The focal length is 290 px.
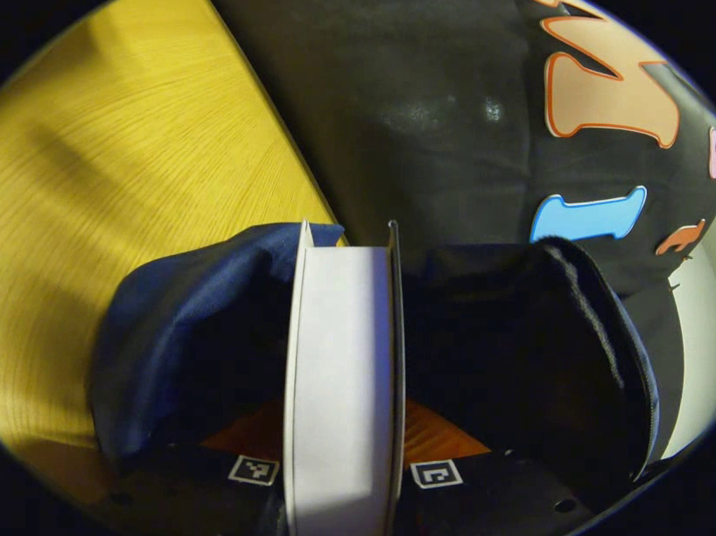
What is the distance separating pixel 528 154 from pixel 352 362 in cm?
37.4

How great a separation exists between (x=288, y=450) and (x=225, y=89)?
0.301m

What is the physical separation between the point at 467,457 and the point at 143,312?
0.127m

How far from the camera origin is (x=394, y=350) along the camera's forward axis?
8.5 cm

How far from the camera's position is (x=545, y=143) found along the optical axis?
10.73 inches

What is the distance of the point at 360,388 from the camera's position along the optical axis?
0.258 ft

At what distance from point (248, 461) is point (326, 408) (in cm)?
3.2

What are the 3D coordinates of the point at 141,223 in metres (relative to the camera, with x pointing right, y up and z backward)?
(-0.107, 0.026, -0.107)

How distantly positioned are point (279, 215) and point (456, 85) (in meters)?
0.256

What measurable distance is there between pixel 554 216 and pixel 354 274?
0.449 metres

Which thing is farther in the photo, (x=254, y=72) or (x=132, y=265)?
(x=254, y=72)

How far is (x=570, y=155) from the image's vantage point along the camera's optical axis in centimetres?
27.6

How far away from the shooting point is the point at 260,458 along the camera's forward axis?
6.3 centimetres

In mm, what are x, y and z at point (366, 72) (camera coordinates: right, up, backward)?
(12, 244, -237)

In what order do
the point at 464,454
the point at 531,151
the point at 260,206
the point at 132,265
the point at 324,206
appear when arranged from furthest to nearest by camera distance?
the point at 324,206 → the point at 531,151 → the point at 260,206 → the point at 132,265 → the point at 464,454

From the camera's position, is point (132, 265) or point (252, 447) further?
point (132, 265)

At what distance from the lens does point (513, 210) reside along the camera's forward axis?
0.388 m

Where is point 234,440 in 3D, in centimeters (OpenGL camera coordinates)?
(-4.1, -6.5, -7.0)

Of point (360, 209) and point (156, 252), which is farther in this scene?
point (360, 209)

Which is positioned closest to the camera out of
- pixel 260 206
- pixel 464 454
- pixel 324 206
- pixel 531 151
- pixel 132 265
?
pixel 464 454

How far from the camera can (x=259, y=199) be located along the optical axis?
234mm

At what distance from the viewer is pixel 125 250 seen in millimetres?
96

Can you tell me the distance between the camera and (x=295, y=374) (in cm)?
8.1
